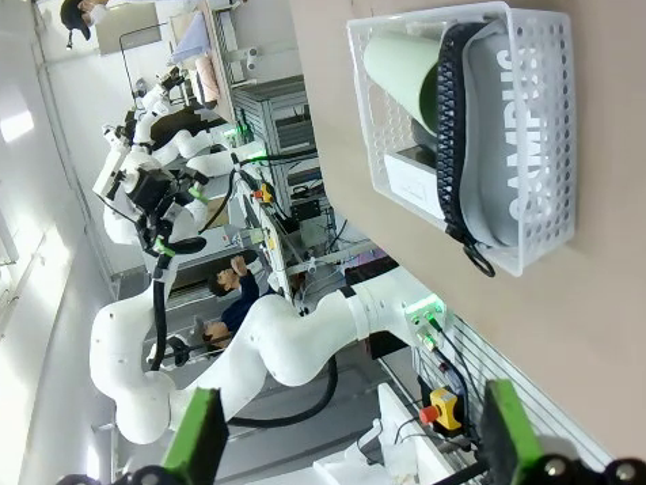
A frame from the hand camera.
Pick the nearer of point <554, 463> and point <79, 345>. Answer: point <554, 463>
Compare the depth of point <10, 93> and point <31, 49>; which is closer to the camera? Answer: point <10, 93>
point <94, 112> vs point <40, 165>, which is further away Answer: point <94, 112>
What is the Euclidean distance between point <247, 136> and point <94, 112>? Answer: ~380 cm
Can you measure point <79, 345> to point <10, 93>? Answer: ~239 cm
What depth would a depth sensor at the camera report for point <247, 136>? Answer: ~232 cm
